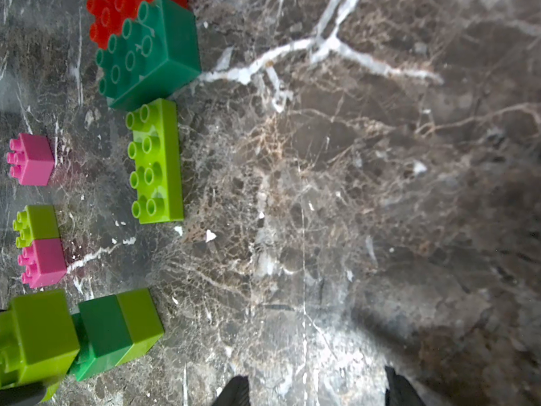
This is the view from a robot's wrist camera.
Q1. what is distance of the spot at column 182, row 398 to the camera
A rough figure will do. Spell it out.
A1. Nineteen centimetres

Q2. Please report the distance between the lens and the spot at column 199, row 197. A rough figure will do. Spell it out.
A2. Seventeen centimetres

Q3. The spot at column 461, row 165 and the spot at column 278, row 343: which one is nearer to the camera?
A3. The spot at column 461, row 165

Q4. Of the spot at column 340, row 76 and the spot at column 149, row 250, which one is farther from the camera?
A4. The spot at column 149, row 250

